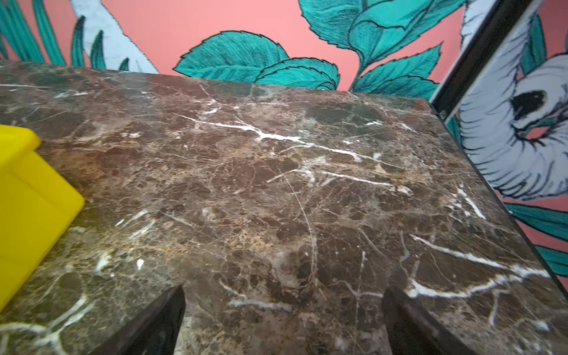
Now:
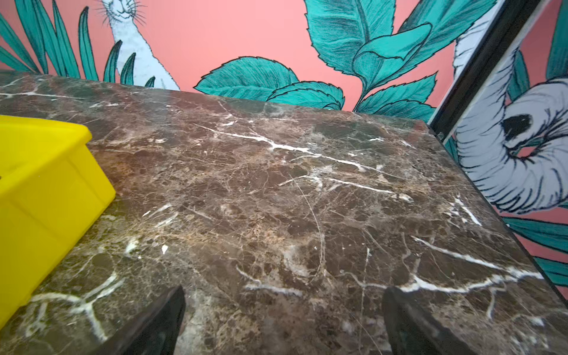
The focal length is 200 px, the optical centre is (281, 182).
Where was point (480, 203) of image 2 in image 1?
[484, 193]
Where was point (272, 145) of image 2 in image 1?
[260, 135]
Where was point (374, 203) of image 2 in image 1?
[370, 199]
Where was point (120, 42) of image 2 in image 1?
[83, 18]
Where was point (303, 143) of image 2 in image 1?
[294, 131]
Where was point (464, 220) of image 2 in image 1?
[467, 213]
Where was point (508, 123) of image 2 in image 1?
[519, 100]
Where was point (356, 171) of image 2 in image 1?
[351, 161]
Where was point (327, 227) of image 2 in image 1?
[319, 229]
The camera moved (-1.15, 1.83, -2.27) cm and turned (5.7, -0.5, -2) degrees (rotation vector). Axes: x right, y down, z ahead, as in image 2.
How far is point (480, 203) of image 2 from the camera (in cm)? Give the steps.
Match in image 1: (484, 193)
Lens distortion: small
Corrected for the turn = (484, 193) rotated by (-5.7, 0.5, 2) degrees = (489, 221)
Parallax in y = 221 - 203 = 18 px
Pixels from centre = 221 - 182 = 39 px
Depth = (focal length * move down - pixels from centre * move ahead) / parallax = (200 * 1.83 - 39 * (-2.27)) / 18 = (366 - (-88.53)) / 18 = 454.53 / 18 = 25.3 cm
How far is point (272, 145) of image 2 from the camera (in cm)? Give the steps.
Match in image 1: (260, 135)
Lens distortion: small
Corrected for the turn = (260, 135) rotated by (-5.7, 0.5, 2) degrees = (263, 155)
Parallax in y = 155 - 145 = 10 px
Pixels from centre = 155 - 182 = -27 px
Depth = (focal length * move down - pixels from centre * move ahead) / parallax = (200 * 1.83 - (-27) * (-2.27)) / 10 = (366 - 61.29) / 10 = 304.71 / 10 = 30.5 cm
